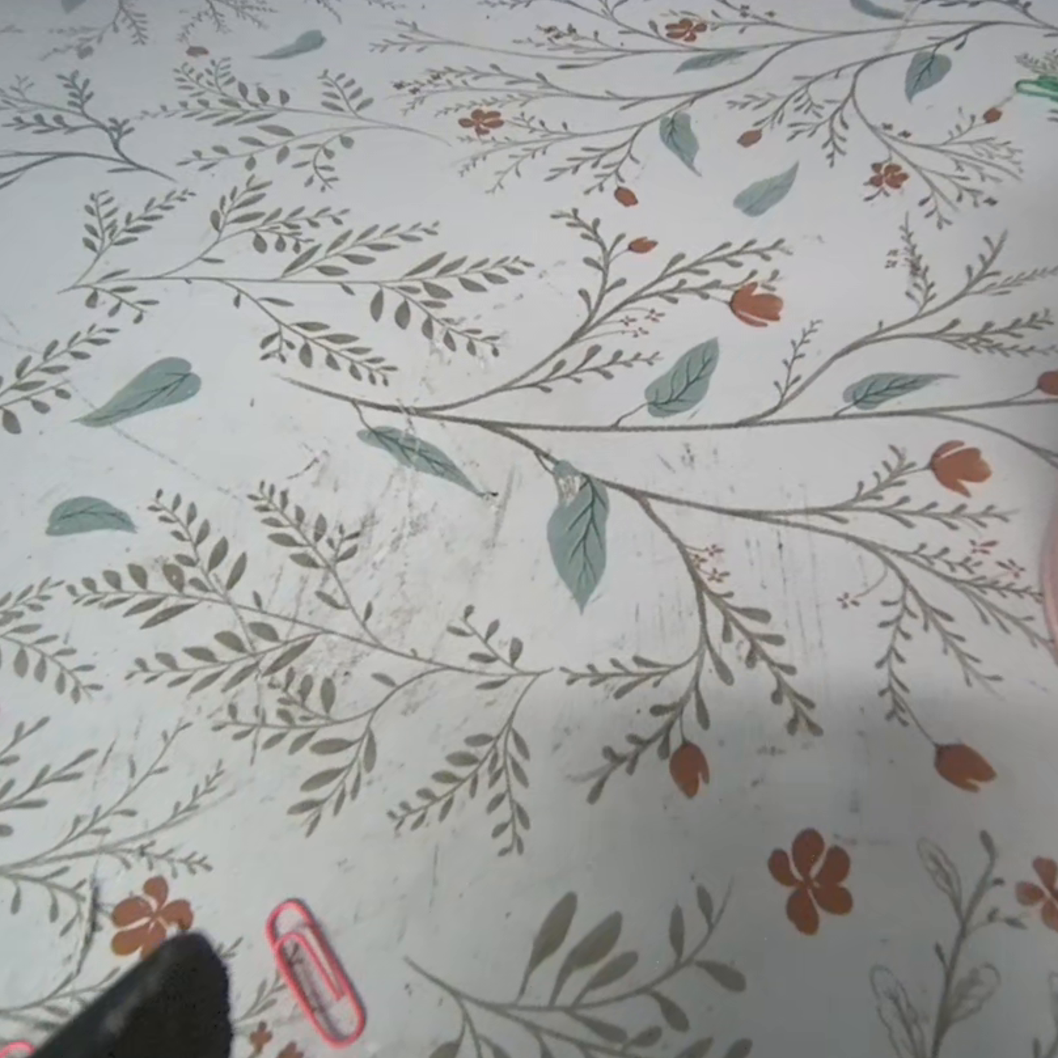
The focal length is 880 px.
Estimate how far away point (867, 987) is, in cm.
16.2
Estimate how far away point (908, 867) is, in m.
0.17
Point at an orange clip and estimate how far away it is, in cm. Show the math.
Pixel: (322, 987)
Edge pixels: (276, 908), (351, 1041)
Size in the image = sqrt((351 - 276)^2 + (1041 - 908)^2) = 153 px
True size ≈ 2.7 cm
Distance = focal length * true size / size in the image = 880 * 2.7 / 153 = 15.5 cm
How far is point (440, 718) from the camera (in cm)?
19.1
